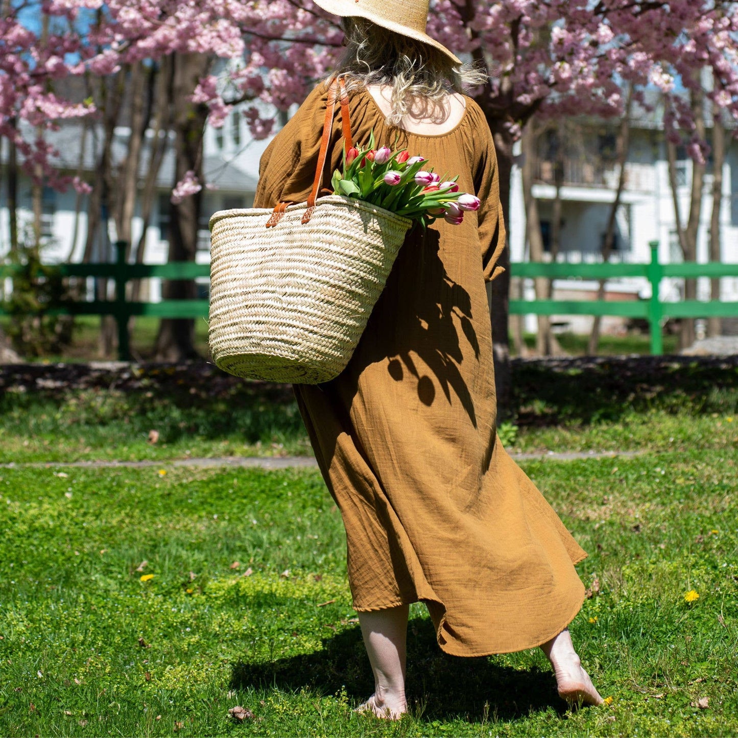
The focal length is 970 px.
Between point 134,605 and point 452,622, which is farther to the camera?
point 134,605

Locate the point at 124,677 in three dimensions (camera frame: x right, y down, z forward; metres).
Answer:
(-0.86, 1.08, 3.38)

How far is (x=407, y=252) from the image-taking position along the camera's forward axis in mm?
2869

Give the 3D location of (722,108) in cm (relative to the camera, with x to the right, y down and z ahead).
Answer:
(312, -230, 853)

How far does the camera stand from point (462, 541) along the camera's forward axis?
8.84ft

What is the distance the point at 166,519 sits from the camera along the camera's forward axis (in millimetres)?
5285

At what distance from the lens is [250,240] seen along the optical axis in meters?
2.71

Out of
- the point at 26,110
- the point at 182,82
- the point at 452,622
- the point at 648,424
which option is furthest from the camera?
the point at 182,82

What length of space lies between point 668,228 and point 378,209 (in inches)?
1384

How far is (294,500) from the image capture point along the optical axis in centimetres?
559

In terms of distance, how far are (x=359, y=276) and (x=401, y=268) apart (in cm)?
27

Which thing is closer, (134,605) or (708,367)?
(134,605)

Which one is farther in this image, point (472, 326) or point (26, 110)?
point (26, 110)

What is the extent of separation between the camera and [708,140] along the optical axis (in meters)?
34.2

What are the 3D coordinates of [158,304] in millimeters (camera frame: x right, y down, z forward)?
(-2685, -819, 12312)

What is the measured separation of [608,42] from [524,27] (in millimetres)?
705

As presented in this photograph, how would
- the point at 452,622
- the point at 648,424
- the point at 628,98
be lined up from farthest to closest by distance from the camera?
the point at 628,98 → the point at 648,424 → the point at 452,622

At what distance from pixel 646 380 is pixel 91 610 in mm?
6612

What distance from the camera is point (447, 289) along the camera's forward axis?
2.86 m

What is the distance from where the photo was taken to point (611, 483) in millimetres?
5559

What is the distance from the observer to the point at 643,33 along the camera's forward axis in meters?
7.42

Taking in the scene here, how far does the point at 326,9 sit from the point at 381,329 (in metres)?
0.94

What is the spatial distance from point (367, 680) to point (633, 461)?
3.18m
